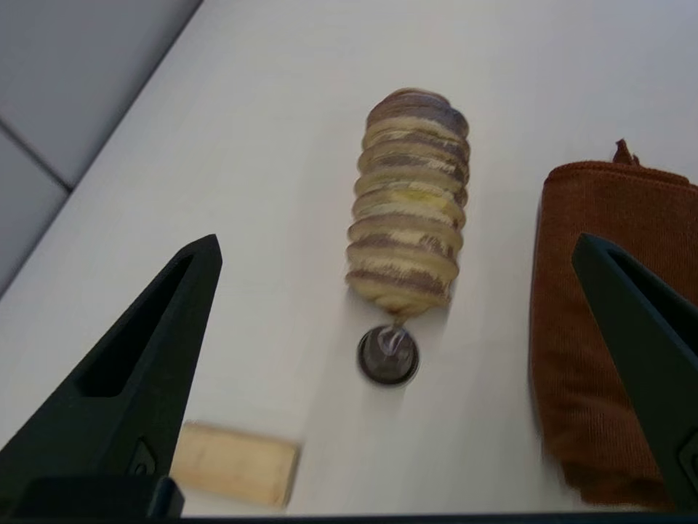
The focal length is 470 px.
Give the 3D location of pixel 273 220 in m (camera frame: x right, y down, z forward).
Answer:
(-0.051, -0.028, 0.320)

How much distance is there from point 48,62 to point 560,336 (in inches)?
13.60

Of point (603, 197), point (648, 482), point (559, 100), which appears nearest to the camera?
point (648, 482)

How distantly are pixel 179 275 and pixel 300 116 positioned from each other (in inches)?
11.05

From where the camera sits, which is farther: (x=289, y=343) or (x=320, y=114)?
(x=320, y=114)

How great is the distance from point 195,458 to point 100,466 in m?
0.20

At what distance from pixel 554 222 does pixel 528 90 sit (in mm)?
137

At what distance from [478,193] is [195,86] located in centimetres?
24.0

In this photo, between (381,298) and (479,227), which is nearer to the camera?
(381,298)

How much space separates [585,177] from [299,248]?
0.593 ft

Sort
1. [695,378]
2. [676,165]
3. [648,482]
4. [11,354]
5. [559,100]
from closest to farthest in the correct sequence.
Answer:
[695,378]
[648,482]
[11,354]
[676,165]
[559,100]

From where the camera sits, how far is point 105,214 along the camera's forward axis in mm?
333

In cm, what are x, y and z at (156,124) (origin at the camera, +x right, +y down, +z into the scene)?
(-14.8, -10.6, 36.7)

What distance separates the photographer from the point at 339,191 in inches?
12.87

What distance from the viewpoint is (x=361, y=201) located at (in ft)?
0.90

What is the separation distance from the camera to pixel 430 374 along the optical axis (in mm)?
265

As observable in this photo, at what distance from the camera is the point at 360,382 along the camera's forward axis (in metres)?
0.27

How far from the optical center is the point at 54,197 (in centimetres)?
33.1

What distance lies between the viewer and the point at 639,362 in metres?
0.09

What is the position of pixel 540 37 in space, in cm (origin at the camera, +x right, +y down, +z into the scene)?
(15.7, -18.4, 37.8)

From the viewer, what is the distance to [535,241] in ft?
0.98

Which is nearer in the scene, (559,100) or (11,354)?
(11,354)

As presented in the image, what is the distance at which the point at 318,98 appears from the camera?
0.37 metres
